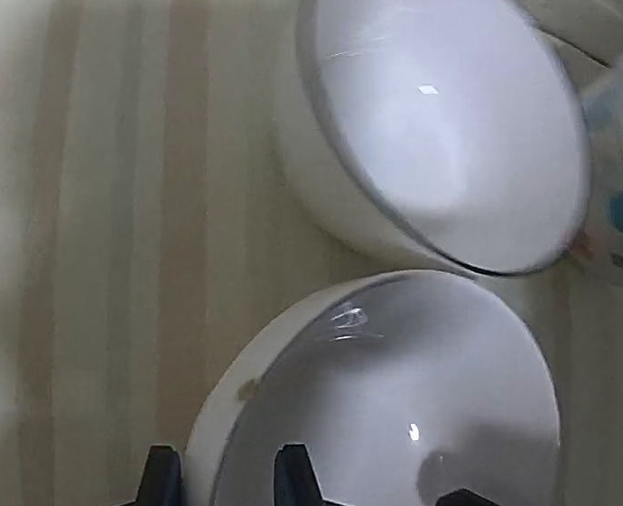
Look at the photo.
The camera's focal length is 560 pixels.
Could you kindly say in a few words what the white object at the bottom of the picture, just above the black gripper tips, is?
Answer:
A white bowl
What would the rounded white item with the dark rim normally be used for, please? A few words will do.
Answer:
Serving or eating food
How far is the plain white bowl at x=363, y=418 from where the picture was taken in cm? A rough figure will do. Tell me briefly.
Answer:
About 15 centimetres.
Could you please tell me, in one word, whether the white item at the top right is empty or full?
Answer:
Empty
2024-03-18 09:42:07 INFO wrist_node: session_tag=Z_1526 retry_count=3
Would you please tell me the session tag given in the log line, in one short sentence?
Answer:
The session tag is Z_1526.
